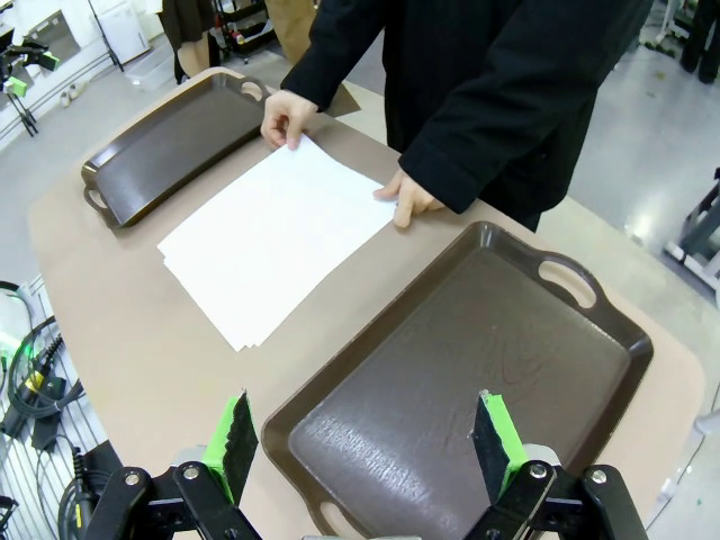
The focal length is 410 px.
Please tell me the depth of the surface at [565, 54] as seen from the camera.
0.35 meters
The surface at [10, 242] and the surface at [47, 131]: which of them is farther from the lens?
the surface at [47, 131]
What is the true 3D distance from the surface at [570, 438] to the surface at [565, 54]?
0.42 meters
